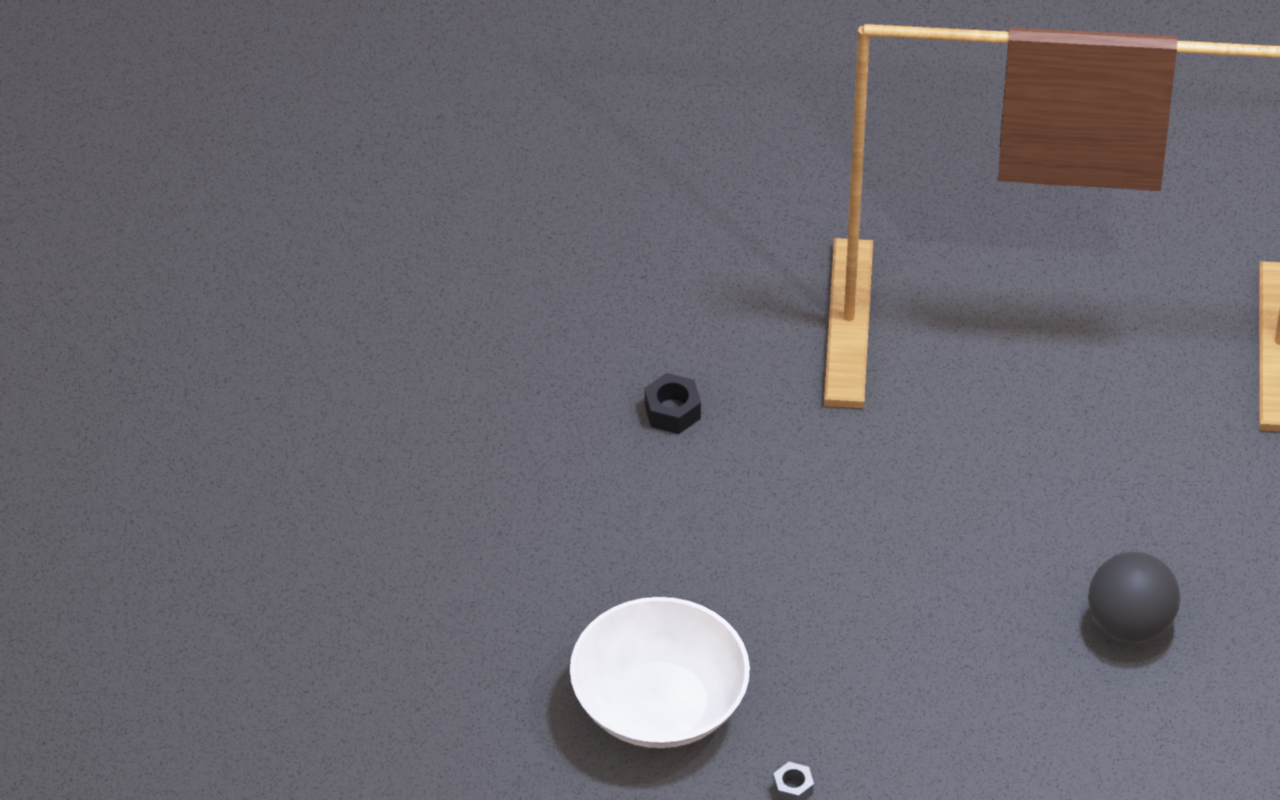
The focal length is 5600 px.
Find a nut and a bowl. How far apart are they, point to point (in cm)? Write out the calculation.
Nut: pixel (672, 391), depth ≈ 421.5 cm
Bowl: pixel (659, 671), depth ≈ 405.8 cm
Difference in the image plane ≈ 20.3 cm
Depth difference = 421.5 - 405.8 = 15.7 cm
Total distance = sqrt(difference in the image plane^2 + depth difference^2) = sqrt(20.3^2 + 15.7^2) = 25.7 cm
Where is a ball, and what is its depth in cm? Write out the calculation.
Position in the image: (1134, 597)
Opposite edges: (1102, 565), (1166, 629)
Apparent size = sqrt((1166 - 1102)^2 + (629 - 565)^2) = 91 px
True size ≈ 6.5 cm
Distance from the camera = focal length * true size / apparent size = 5600 * 6.5 / 91 = 400.0 cm
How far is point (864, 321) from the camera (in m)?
4.256
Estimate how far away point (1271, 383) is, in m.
4.219
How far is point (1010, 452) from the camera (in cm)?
419.2
